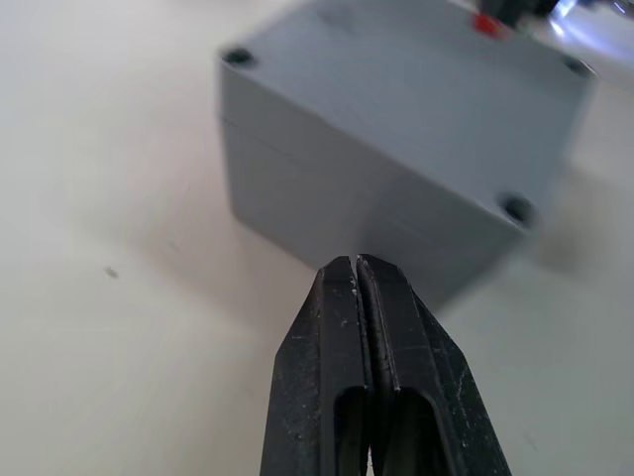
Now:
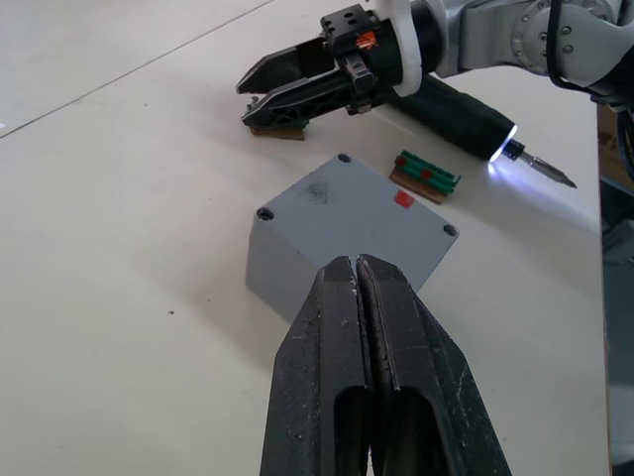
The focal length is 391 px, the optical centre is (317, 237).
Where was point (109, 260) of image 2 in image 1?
[5, 200]
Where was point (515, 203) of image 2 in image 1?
[597, 67]
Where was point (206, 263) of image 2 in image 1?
[164, 187]
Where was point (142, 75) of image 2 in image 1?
out of view
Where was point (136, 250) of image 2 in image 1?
[49, 180]
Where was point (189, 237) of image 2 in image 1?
[134, 152]
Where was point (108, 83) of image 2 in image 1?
out of view
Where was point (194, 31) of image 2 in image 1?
out of view
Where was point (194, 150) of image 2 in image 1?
[132, 31]
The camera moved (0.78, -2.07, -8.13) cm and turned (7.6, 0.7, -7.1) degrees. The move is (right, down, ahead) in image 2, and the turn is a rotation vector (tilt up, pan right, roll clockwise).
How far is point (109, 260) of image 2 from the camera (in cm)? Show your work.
Match in image 1: (5, 200)
Lens distortion: small
Without the rotation = (5, 200) rotated by (-7.6, -0.7, 7.1) degrees = (4, 213)
Shift in x = 4 − 109 = -105 px
Pixels from centre = 4 − 317 = -313 px
Depth = (focal length × move right − pixels from centre × move ahead) ÷ shift = (391 × 0.78 − (-313) × (-8.13)) ÷ (-105) = (304.98 − 2544.69) ÷ (-105) = -2239.71 ÷ (-105) = 21.3 cm
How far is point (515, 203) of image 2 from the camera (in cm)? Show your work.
Match in image 1: (597, 67)
Lens distortion: small
Without the rotation = (597, 67) rotated by (-7.6, -0.7, 7.1) degrees = (593, 160)
Shift in x = 593 − 515 = 78 px
Pixels from centre = 593 − 317 = 276 px
Depth = (focal length × move right − pixels from centre × move ahead) ÷ shift = (391 × 0.78 − 276 × (-8.13)) ÷ 78 = (304.98 − (-2243.88)) ÷ 78 = 2548.86 ÷ 78 = 32.7 cm
